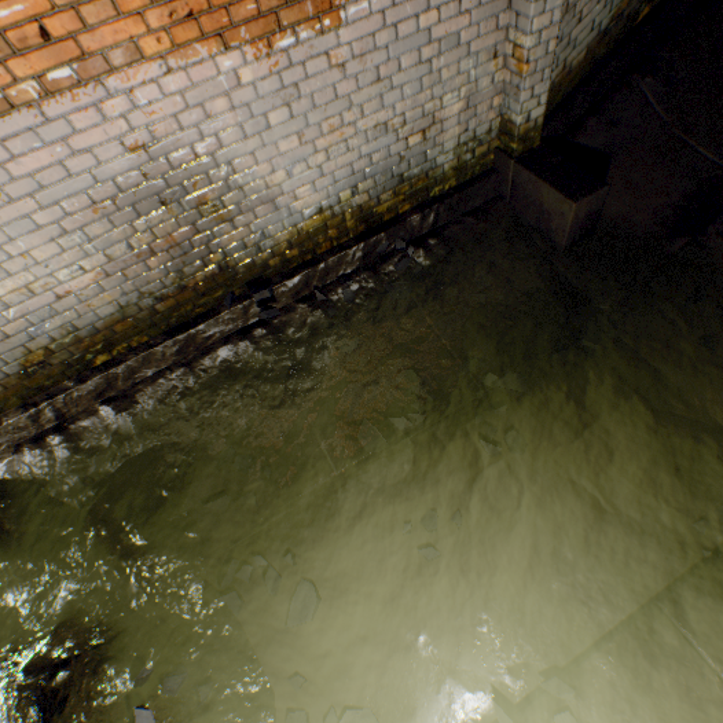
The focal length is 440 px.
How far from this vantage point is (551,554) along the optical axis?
9.21 ft

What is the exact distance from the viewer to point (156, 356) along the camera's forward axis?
11.3 ft

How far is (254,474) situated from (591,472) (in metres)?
2.40

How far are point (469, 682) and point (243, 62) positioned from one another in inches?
145

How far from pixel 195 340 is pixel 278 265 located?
2.84ft

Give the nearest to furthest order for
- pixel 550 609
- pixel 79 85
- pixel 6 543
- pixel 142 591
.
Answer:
1. pixel 79 85
2. pixel 550 609
3. pixel 142 591
4. pixel 6 543

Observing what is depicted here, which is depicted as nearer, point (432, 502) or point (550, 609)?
point (550, 609)

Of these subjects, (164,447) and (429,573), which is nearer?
(429,573)

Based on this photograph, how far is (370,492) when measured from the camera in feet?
10.6

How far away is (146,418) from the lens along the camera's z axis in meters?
3.49

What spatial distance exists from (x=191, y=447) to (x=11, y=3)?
2.68 m

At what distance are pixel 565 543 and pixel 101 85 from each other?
3.66 meters

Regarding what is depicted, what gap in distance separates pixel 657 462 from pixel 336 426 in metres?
2.28

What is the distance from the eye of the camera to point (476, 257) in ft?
12.5

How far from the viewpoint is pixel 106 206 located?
2584mm

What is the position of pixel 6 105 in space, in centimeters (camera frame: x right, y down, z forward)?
(-162, -118, 205)

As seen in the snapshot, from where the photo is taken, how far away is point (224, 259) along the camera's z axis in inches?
127

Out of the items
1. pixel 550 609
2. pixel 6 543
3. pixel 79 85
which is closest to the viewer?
pixel 79 85

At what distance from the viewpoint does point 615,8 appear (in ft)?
10.4

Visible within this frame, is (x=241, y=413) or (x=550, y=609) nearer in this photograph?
(x=550, y=609)

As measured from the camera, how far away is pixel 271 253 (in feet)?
11.1

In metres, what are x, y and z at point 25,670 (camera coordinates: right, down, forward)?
(-1.76, 1.61, 2.50)

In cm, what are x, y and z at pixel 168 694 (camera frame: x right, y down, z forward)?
(-104, 180, 254)
